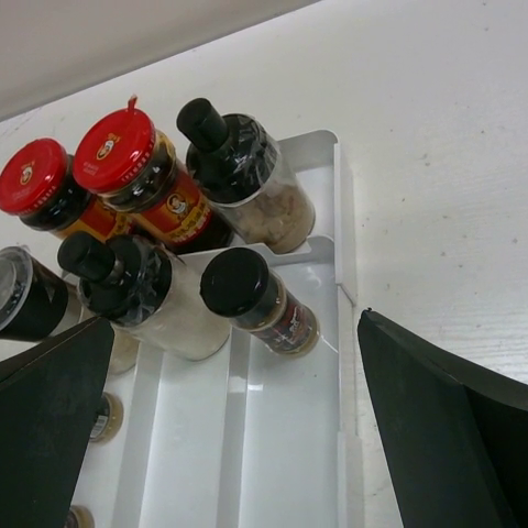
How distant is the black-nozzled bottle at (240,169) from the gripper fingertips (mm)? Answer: 146 millimetres.
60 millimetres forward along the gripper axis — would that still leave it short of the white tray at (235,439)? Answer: Nope.
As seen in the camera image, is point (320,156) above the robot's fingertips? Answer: Yep.
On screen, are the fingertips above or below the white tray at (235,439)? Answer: In the picture, the fingertips are above the white tray at (235,439).
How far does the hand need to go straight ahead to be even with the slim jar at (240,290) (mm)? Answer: 59 millimetres.
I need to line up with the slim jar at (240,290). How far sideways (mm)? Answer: Right: 1 millimetre.
